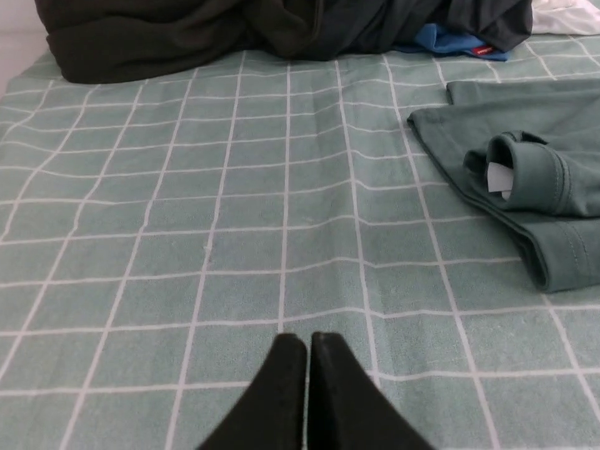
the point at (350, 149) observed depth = 42.8 cm
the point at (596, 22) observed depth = 58.0 cm
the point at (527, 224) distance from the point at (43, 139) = 39.4 cm
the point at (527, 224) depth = 30.3 cm
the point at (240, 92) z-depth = 53.2 cm
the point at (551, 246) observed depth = 28.7 cm
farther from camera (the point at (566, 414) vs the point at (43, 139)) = The point at (43, 139)
